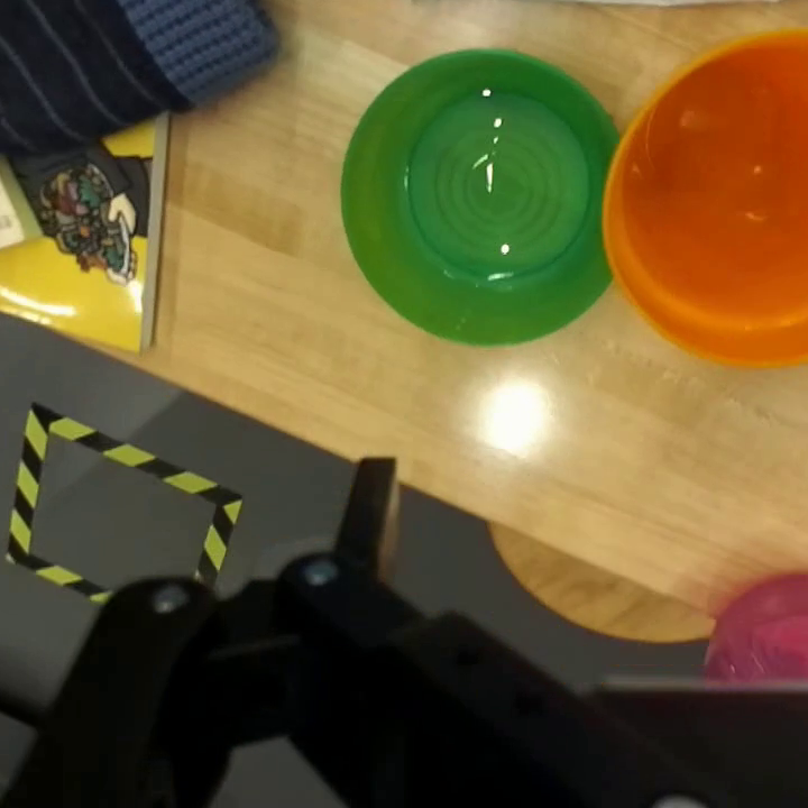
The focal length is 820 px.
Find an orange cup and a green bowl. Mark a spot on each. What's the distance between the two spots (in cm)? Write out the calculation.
Orange cup: at (782, 186), depth: about 33.4 cm
Green bowl: at (483, 141), depth: about 36.4 cm
Offset in the image plane: about 12.4 cm
Depth offset = 36.4 - 33.4 = 3.0 cm
Straight-line distance = sqrt(offset in the image plane^2 + depth offset^2) = sqrt(12.4^2 + 3.0^2) = 12.8 cm
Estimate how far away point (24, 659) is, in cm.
209.8
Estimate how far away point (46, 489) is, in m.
1.834
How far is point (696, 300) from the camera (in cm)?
26.4
